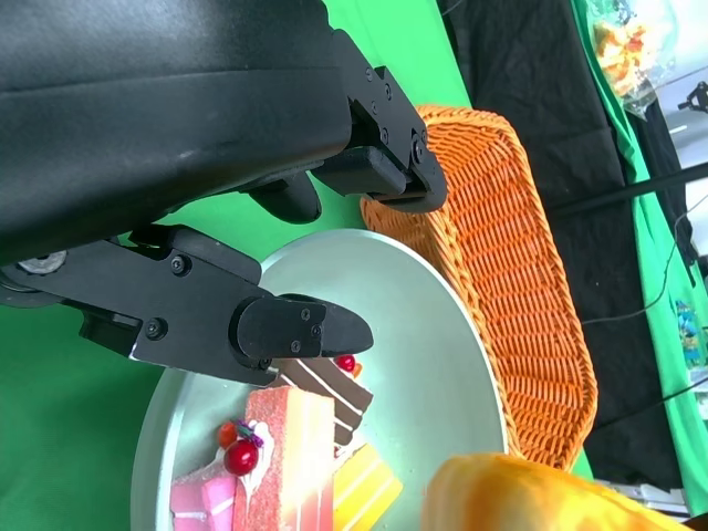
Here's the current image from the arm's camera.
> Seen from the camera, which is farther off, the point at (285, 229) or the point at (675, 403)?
The point at (675, 403)
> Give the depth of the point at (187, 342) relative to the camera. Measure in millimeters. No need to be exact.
About 103 mm
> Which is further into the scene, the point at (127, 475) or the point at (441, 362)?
The point at (441, 362)
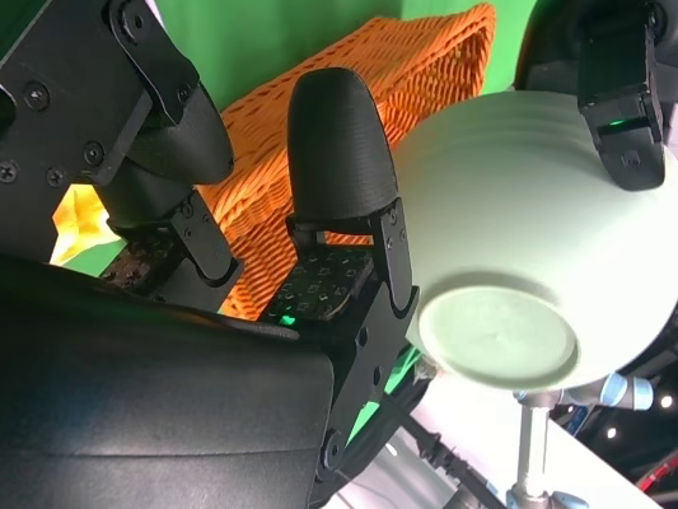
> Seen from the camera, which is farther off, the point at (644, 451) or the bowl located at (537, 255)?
The point at (644, 451)
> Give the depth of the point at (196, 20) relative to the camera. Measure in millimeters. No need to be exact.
About 293 mm
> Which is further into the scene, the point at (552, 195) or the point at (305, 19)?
The point at (305, 19)
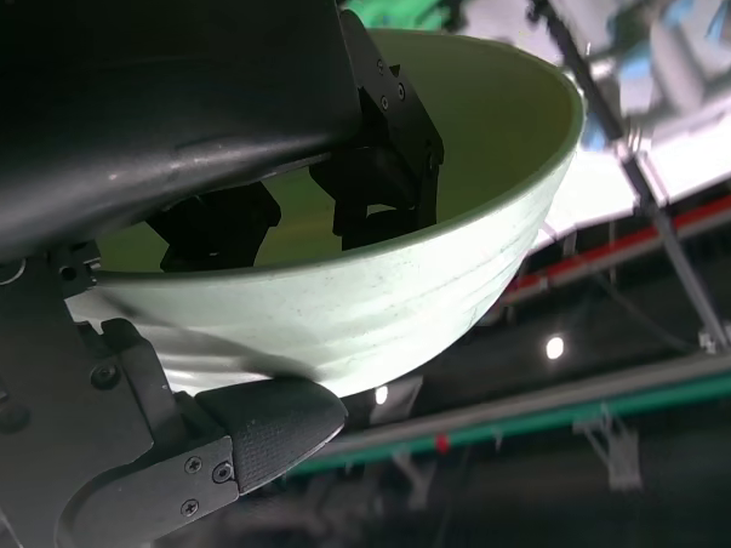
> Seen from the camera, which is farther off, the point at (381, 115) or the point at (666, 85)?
The point at (666, 85)
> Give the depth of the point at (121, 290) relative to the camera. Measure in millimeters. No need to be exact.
About 84 mm
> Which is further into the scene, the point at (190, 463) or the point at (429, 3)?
The point at (429, 3)
